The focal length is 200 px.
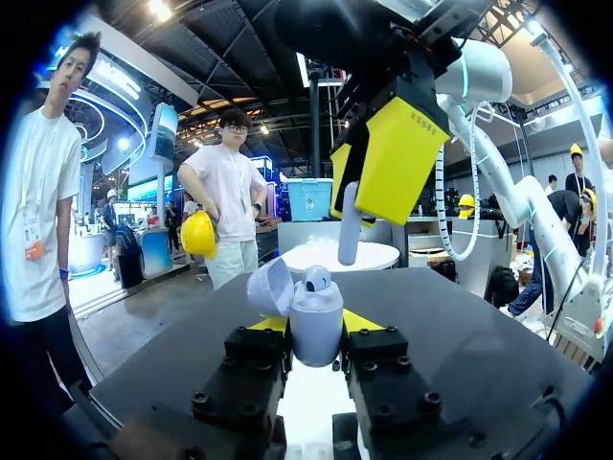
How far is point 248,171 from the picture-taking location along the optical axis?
3.568 feet

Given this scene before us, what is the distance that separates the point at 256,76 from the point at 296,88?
108.8cm

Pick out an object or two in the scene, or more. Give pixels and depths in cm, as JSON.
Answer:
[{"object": "lavender earbud case", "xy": [316, 321], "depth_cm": 8.5}]

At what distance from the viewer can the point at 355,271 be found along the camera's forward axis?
0.651 m

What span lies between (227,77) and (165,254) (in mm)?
4055

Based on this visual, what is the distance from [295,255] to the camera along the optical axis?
3.363ft

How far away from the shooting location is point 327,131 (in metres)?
4.885

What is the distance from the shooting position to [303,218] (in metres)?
1.457

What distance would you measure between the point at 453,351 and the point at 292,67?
4.751 m

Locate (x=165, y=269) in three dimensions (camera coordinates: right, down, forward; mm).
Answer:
(-2429, 567, 2561)

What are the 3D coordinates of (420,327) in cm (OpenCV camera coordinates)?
(18.0, 16.0, 28.9)

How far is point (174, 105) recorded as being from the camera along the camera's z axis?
2545 mm

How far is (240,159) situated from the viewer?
1.042 metres

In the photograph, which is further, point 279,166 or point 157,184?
point 279,166

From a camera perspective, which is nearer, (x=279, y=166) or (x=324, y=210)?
(x=324, y=210)

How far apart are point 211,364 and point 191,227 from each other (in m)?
0.734

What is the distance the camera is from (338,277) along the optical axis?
1.998ft

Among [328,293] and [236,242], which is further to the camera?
[236,242]
